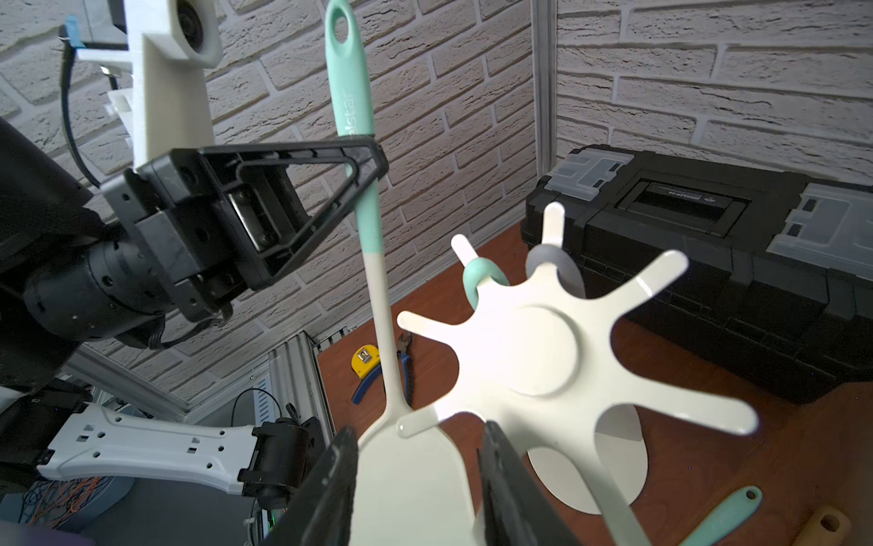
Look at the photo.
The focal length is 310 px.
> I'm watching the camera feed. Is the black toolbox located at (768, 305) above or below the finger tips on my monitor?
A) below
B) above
B
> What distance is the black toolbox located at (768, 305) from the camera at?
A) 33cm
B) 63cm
A
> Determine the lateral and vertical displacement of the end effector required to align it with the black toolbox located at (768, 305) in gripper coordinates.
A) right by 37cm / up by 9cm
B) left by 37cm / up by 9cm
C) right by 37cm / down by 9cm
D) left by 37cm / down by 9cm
C
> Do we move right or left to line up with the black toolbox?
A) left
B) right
B
